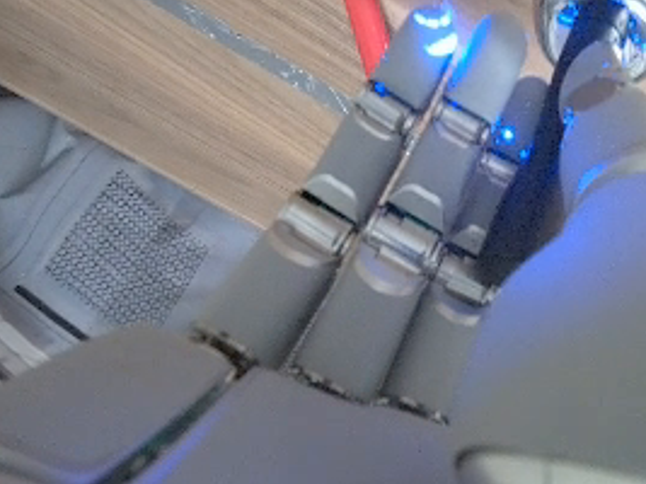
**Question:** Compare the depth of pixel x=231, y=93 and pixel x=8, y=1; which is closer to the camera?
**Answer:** pixel x=231, y=93

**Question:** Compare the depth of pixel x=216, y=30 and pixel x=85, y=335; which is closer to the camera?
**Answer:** pixel x=216, y=30

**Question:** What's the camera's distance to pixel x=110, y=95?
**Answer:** 47.9 cm

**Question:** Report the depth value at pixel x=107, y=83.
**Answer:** 46.2 cm

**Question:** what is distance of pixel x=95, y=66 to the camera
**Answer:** 44.9 cm

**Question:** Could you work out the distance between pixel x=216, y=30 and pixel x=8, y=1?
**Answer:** 18.7 cm

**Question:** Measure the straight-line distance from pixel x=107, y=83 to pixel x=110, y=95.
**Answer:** 1.8 cm

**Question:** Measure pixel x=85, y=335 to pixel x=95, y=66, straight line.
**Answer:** 21.0 cm

